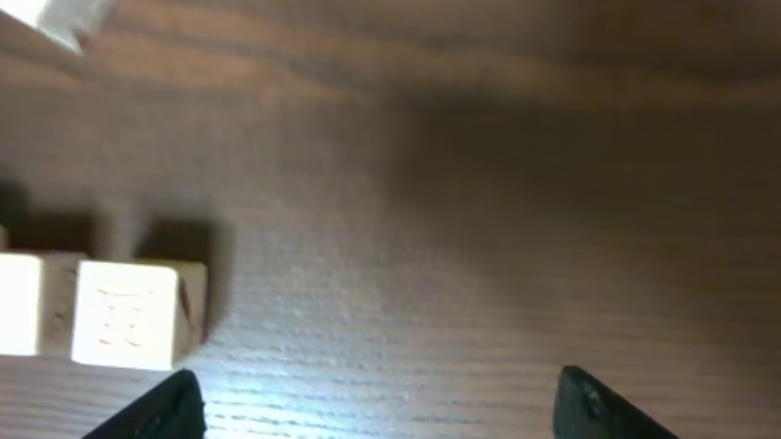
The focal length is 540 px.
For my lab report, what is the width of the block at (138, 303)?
about 3.7 centimetres
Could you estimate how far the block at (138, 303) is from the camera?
about 15.9 centimetres
